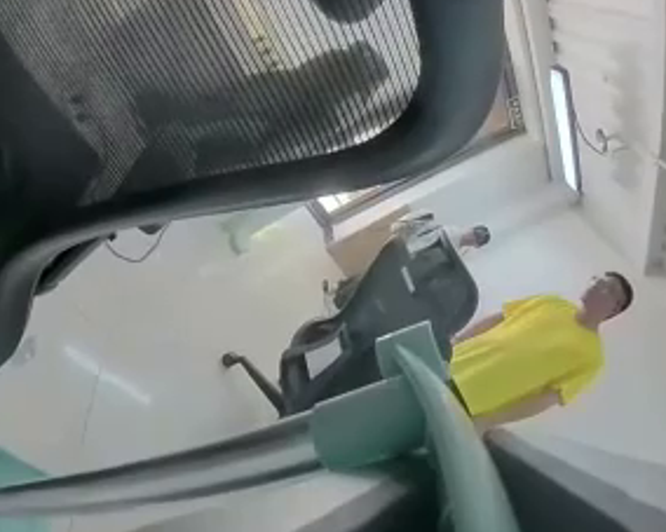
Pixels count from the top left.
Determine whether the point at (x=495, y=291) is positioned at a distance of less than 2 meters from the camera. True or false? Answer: false
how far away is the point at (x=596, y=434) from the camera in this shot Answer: around 2.82 meters
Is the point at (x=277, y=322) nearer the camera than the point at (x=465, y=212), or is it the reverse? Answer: the point at (x=277, y=322)
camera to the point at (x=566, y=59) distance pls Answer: around 3.38 meters
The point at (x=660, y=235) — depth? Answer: around 2.90 meters
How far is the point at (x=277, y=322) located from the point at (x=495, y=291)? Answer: around 3.11 meters
